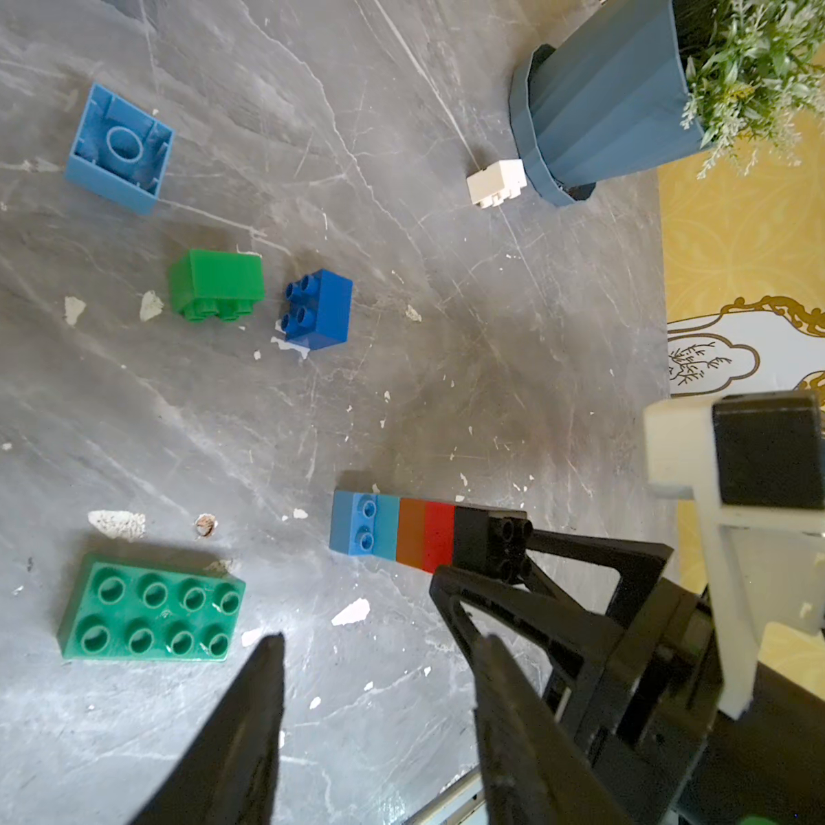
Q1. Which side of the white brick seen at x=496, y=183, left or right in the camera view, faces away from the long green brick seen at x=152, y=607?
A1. right

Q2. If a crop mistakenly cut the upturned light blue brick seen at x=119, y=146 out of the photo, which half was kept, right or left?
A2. right

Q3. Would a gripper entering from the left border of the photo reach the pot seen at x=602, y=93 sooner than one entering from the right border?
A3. no

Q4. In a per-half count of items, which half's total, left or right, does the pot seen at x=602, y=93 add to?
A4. right

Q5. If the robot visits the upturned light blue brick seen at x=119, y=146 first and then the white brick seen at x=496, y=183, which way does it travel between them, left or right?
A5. right

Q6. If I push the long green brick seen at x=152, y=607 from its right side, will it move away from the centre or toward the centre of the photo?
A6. away from the centre

